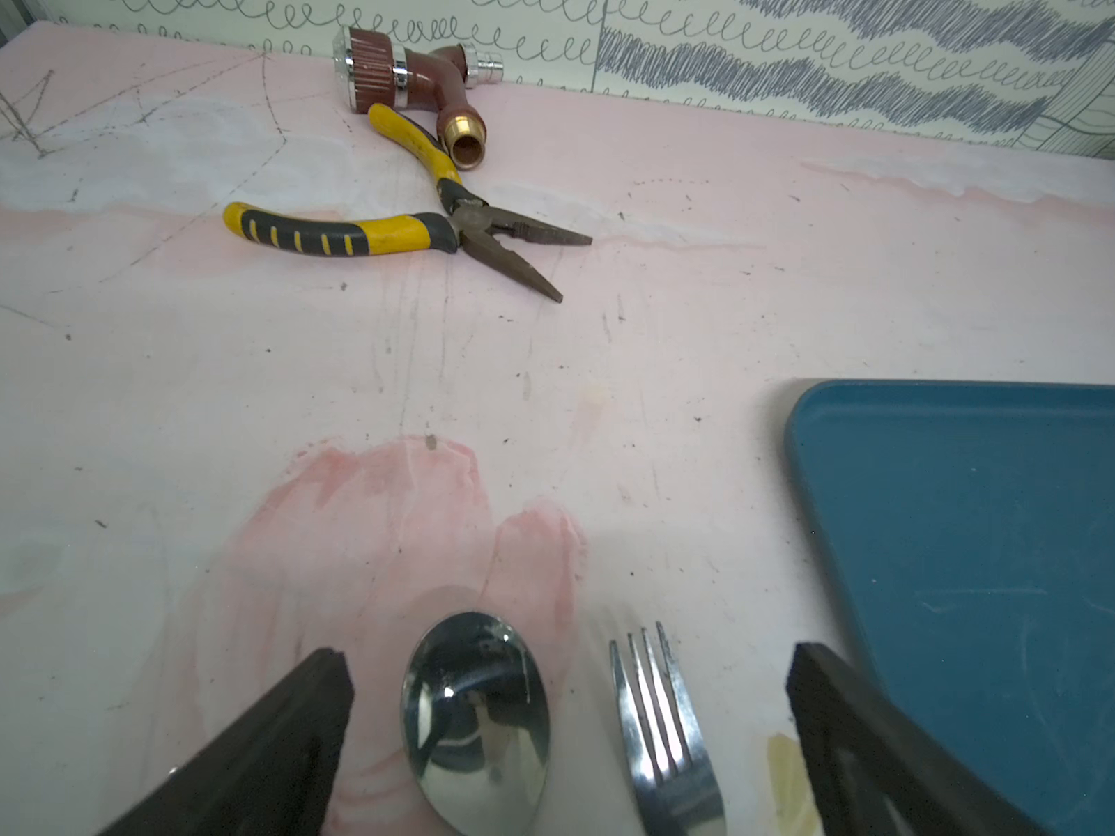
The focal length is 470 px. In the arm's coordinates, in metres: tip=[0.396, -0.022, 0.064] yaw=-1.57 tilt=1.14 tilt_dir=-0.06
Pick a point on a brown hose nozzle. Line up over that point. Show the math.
Brown hose nozzle: at (394, 76)
Going straight down, the gripper lands at: (552, 710)
Error right in the picture ≈ -0.102 m
Error up in the picture ≈ 0.291 m
Picture right, in the arm's axes = (cos(yaw), sin(yaw)) = (cos(-1.57), sin(-1.57)) = (0.001, -1.000)
Picture up, in the arm's axes = (-sin(yaw), cos(yaw)) = (1.000, 0.001)
Move = error right × picture right + error up × picture up = -0.102 × (0.001, -1.000) + 0.291 × (1.000, 0.001) = (0.291, 0.102) m
Goal = tip + move = (0.396, -0.022) + (0.291, 0.102) = (0.687, 0.080) m
Length of the move = √(0.291² + 0.102²) = 0.308 m
Lined up before moving (within 0.02 m)? 0.308 ≥ 0.02, so no
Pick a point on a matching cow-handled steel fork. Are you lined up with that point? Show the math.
Matching cow-handled steel fork: at (677, 793)
Going straight down, the gripper lands at: (552, 710)
Error right in the picture ≈ 0.034 m
Error up in the picture ≈ -0.018 m
Picture right, in the arm's axes = (cos(yaw), sin(yaw)) = (cos(-1.57), sin(-1.57)) = (0.001, -1.000)
Picture up, in the arm's axes = (-sin(yaw), cos(yaw)) = (1.000, 0.001)
Move = error right × picture right + error up × picture up = 0.034 × (0.001, -1.000) + (-0.018) × (1.000, 0.001) = (-0.018, -0.034) m
Goal = tip + move = (0.396, -0.022) + (-0.018, -0.034) = (0.378, -0.056) m
Length of the move = √((-0.018)² + (-0.034)²) = 0.038 m
Lined up (within 0.02 m)? 0.038 ≥ 0.02, so no
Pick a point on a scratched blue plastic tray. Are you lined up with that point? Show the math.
Scratched blue plastic tray: at (1031, 520)
Going straight down, the gripper lands at: (552, 710)
Error right in the picture ≈ 0.187 m
Error up in the picture ≈ 0.062 m
Picture right, in the arm's axes = (cos(yaw), sin(yaw)) = (cos(-1.57), sin(-1.57)) = (0.001, -1.000)
Picture up, in the arm's axes = (-sin(yaw), cos(yaw)) = (1.000, 0.001)
Move = error right × picture right + error up × picture up = 0.187 × (0.001, -1.000) + 0.062 × (1.000, 0.001) = (0.062, -0.187) m
Goal = tip + move = (0.396, -0.022) + (0.062, -0.187) = (0.458, -0.209) m
Length of the move = √(0.062² + (-0.187)²) = 0.197 m
Lined up (within 0.02 m)? 0.197 ≥ 0.02, so no
